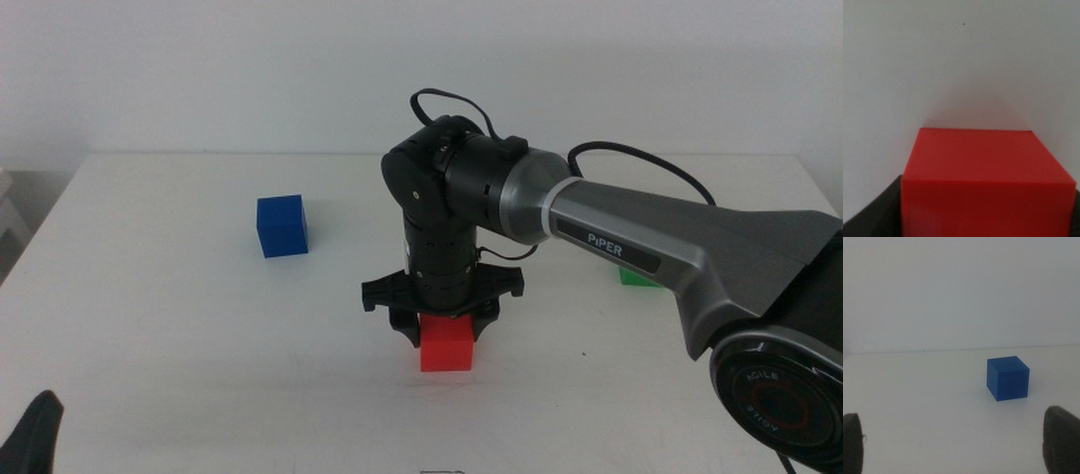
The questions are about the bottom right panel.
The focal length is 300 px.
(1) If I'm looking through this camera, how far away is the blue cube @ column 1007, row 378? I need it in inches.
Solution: 17.6 inches from the camera.
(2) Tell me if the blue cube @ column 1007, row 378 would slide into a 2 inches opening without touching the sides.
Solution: No.
